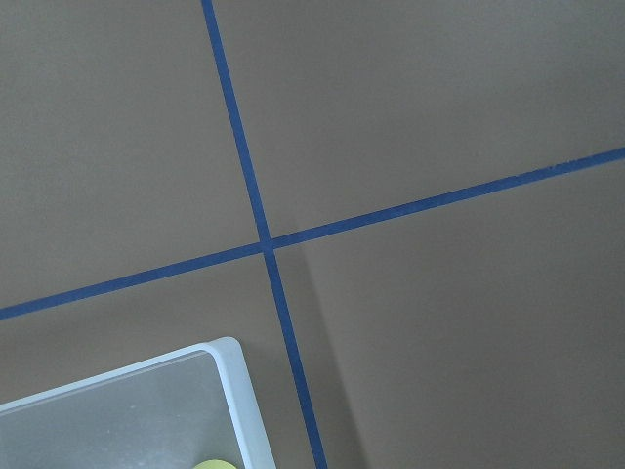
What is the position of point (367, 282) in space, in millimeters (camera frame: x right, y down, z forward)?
(49, 41, 406)

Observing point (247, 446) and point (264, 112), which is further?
point (264, 112)

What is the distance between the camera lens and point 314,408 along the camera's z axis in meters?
0.401

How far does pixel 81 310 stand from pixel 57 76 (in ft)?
0.720

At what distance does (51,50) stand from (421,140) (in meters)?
0.357

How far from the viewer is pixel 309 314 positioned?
406 mm

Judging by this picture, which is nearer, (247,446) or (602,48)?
(247,446)

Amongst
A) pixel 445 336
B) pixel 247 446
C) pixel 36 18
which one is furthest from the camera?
pixel 36 18

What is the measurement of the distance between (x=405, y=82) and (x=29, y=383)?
1.434 ft

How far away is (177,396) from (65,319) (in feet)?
0.406

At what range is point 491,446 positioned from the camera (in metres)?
0.394

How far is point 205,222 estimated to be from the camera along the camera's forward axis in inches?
16.26

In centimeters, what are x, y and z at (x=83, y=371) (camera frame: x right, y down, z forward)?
(-20.7, 12.1, 40.8)

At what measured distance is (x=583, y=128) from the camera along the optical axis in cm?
40.7

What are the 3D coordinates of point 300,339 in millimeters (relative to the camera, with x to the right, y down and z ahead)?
(-11, 91, 405)

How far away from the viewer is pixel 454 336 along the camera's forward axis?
1.314 feet

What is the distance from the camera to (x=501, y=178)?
16.03 inches

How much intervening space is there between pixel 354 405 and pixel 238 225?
0.190m

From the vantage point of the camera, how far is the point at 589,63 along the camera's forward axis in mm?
410

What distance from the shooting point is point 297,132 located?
415mm

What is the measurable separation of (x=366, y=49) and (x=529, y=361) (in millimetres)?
315

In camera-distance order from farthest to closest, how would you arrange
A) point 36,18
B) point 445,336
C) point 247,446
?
1. point 36,18
2. point 445,336
3. point 247,446
